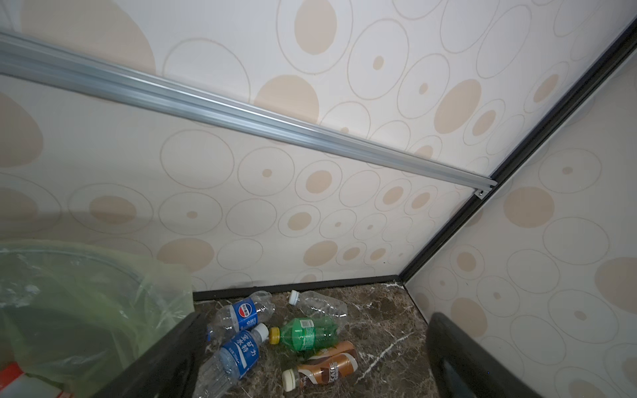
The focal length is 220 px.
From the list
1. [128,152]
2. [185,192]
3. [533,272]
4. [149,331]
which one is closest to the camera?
[149,331]

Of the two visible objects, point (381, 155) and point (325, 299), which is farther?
point (325, 299)

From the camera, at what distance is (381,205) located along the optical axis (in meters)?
0.587

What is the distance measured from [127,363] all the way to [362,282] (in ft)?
2.137

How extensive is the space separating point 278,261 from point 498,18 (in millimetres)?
631

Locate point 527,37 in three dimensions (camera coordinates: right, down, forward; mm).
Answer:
(384, -274, 403)

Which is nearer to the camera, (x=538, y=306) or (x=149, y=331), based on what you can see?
(x=149, y=331)

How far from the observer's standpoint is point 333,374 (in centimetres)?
46.4

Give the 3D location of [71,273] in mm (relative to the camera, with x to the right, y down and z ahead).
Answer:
(-238, 67, 216)

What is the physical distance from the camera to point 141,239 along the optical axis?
0.410 metres

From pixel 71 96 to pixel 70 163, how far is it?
92mm

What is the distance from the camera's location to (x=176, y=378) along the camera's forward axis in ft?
0.252

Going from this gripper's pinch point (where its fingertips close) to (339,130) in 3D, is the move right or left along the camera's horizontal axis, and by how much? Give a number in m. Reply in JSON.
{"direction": "right", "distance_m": 0.043}

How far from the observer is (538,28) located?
39.8 cm

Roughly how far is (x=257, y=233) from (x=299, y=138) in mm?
252

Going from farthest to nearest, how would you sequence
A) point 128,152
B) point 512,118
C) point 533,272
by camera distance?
point 533,272 → point 512,118 → point 128,152

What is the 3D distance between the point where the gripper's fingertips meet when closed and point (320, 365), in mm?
460

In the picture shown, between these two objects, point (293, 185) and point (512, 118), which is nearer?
point (293, 185)

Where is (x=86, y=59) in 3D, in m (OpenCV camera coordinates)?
(-0.233, -0.133, 0.225)

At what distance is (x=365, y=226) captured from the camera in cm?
62.4

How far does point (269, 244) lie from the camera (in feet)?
1.791

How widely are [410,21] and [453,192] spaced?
483 mm

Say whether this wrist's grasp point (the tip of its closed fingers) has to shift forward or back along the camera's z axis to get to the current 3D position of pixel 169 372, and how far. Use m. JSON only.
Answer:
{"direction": "back", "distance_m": 0.024}

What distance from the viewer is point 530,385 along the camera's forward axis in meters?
0.563

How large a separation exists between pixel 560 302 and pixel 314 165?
0.667 meters

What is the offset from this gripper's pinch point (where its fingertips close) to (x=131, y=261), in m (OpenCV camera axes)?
(-0.194, 0.011, 0.140)

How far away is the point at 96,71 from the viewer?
0.743 feet
